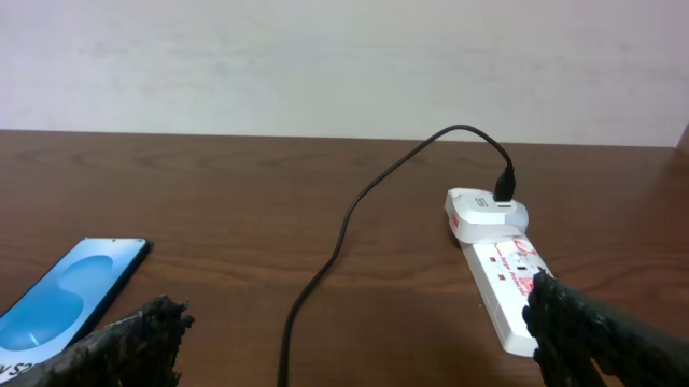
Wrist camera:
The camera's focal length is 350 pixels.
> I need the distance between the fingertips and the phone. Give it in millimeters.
301
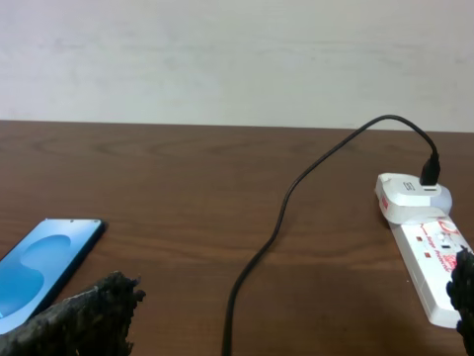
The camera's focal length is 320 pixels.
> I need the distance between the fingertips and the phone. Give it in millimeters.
302
